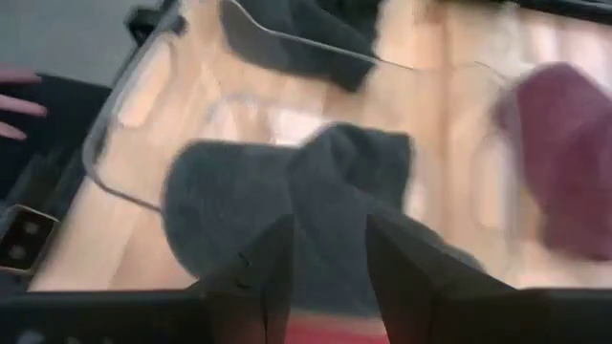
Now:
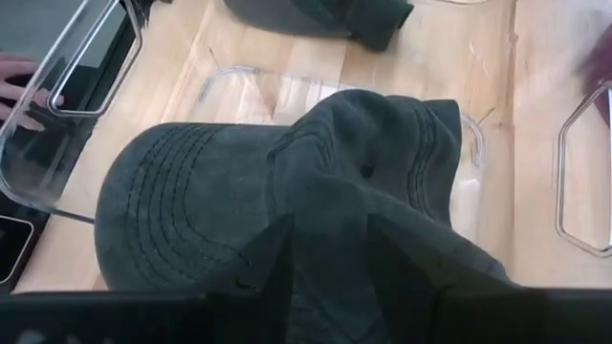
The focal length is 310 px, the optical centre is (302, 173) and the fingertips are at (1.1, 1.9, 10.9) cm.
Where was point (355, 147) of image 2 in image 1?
[341, 164]
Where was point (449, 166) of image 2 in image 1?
[404, 178]
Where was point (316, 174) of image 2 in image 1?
[328, 181]
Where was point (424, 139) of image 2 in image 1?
[388, 160]
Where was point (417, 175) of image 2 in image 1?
[384, 183]
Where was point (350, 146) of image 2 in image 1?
[339, 163]
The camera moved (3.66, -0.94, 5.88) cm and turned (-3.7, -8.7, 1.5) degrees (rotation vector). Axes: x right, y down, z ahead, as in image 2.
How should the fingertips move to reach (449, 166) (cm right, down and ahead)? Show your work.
In image 1: (404, 178)
Lens distortion: small, but the parallax is too slight for a reliable depth
Estimated depth ≈ 15.2 cm
Right of the camera = (x - centre x) × depth / focal length = (449 - 302) × 15.2 / 310 = 7.2 cm
Down from the camera = (y - centre y) × depth / focal length = (166 - 173) × 15.2 / 310 = -0.3 cm
From the fingertips = (right, down, depth) - fingertips = (7.2, -0.3, 15.2) - (1.1, 1.9, 10.9) = (6.1, -2.2, 4.3) cm
If I closed now, would that point be between the fingertips? no
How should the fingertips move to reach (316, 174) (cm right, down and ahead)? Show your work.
In image 1: (328, 181)
Lens distortion: small
Corrected for the turn = (328, 181) rotated by (3.7, 8.7, -1.5) degrees = (376, 160)
Disparity in x = 376 - 316 = 60 px
Pixels from centre = 376 - 302 = 74 px
Depth = (focal length × move right - pixels from centre × move ahead) / disparity = (310 × 3.66 - 74 × 5.88) / 60 = (1134.6 - 435.12) / 60 = 699.48 / 60 = 11.7 cm
Right of the camera = (x - centre x) × depth / focal length = (316 - 302) × 11.7 / 310 = 0.5 cm
Down from the camera = (y - centre y) × depth / focal length = (174 - 173) × 11.7 / 310 = 0.0 cm
From the fingertips = (right, down, depth) - fingertips = (0.5, 0.0, 11.7) - (1.1, 1.9, 10.9) = (-0.6, -1.9, 0.8) cm
If I closed now, would that point be between the fingertips? maybe
